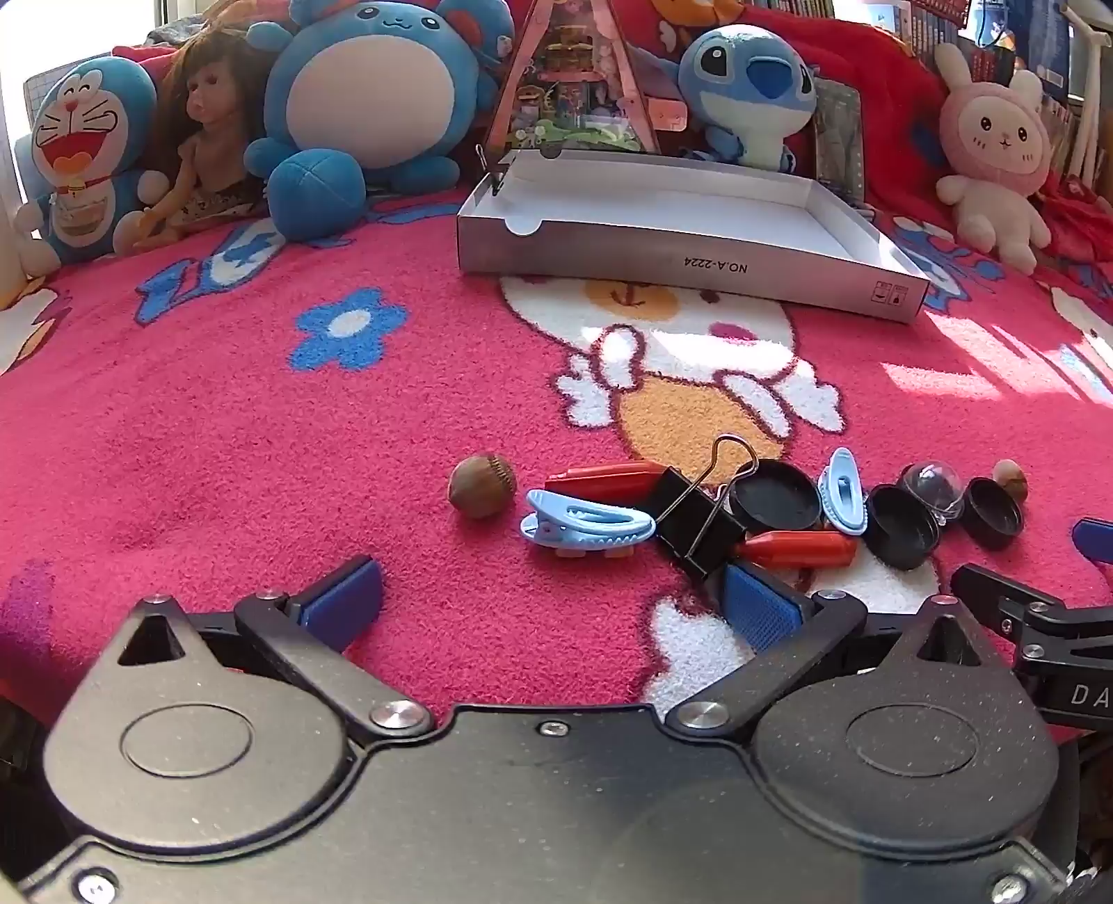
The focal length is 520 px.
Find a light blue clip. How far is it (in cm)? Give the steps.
Pixel: (588, 526)
Endpoints: (581, 556), (593, 501)
Apparent span = sqrt((593 - 581)^2 + (556 - 501)^2) = 56 px
Real span: about 1.7 cm
Depth = focal length * real span / apparent span = 520 * 1.7 / 56 = 15.8 cm
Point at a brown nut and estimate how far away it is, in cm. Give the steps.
Pixel: (482, 485)
Endpoints: (448, 496), (514, 477)
Apparent span = sqrt((514 - 448)^2 + (496 - 477)^2) = 69 px
Real span: about 2.2 cm
Depth = focal length * real span / apparent span = 520 * 2.2 / 69 = 16.6 cm
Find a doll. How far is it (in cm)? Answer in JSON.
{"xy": [202, 140], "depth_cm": 36.5}
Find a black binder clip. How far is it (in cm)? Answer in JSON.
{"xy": [696, 522], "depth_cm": 15.3}
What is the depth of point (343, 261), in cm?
30.5
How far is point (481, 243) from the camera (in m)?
0.27
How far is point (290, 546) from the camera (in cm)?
15.3
